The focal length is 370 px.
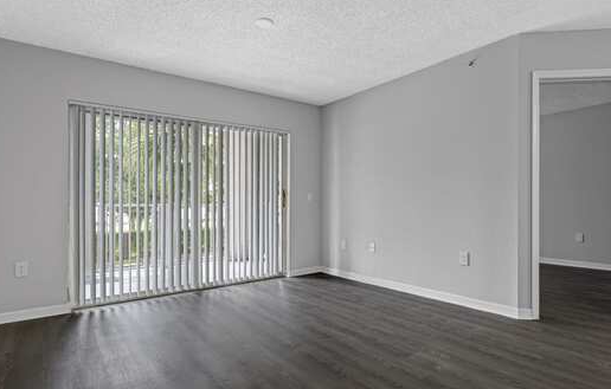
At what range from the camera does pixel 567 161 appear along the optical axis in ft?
19.5

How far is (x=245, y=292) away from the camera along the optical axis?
14.2 ft

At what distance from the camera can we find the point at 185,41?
11.6 ft

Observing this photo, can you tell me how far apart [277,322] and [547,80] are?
10.7ft

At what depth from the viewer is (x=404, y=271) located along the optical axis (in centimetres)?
425

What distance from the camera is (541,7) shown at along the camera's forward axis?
2.78 metres

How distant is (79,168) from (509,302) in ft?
14.1

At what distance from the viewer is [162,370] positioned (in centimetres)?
234

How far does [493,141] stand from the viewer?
3386 mm

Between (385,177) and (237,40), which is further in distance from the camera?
(385,177)

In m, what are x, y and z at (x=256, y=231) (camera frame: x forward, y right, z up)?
(5.03, -0.65, -0.50)

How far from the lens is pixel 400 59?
12.6 ft

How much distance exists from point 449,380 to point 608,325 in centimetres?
189

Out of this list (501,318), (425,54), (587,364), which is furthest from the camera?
(425,54)

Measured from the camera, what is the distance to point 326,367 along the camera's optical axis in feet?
7.53

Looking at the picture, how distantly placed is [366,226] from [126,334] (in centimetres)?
296

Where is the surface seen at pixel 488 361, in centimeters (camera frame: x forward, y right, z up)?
(229, 120, -109)

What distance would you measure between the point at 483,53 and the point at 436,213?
164 cm

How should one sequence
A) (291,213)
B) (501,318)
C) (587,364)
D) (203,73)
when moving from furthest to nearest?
1. (291,213)
2. (203,73)
3. (501,318)
4. (587,364)

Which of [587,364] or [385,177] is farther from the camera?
[385,177]

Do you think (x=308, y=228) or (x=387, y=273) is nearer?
(x=387, y=273)

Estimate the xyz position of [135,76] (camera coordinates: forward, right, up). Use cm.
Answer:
(417, -181, 126)

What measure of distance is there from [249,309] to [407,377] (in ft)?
6.32
